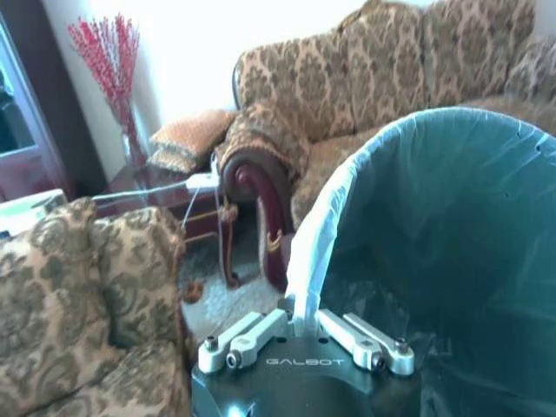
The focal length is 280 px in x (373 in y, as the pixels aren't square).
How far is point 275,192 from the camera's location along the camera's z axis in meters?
1.445

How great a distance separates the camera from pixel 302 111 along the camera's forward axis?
1.874 metres

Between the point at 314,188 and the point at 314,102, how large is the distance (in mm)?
627

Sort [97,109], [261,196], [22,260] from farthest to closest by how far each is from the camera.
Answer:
[97,109] → [261,196] → [22,260]

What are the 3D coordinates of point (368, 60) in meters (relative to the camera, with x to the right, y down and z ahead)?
(0.575, -0.750, 1.880)

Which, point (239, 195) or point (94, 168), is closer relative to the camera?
point (239, 195)

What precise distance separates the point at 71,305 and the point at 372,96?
1815mm

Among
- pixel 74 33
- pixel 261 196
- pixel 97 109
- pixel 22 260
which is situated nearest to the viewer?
pixel 22 260

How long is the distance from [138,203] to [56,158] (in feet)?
2.327

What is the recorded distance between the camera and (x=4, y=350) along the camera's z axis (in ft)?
2.454

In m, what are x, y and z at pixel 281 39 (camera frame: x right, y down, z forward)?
(-0.010, -0.937, 2.063)

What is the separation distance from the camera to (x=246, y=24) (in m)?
2.008

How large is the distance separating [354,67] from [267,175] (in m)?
0.939

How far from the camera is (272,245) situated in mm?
1514

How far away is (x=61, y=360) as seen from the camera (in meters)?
0.761

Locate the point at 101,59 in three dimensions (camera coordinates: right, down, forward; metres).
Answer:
(-1.174, -0.731, 1.815)

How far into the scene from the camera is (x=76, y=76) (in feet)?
6.566

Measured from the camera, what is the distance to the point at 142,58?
79.00 inches

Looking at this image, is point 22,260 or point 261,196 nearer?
point 22,260

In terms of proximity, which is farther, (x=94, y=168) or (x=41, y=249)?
(x=94, y=168)

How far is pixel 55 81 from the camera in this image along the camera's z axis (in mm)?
1832

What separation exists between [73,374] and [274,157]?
101.0cm

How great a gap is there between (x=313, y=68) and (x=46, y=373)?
1720 mm
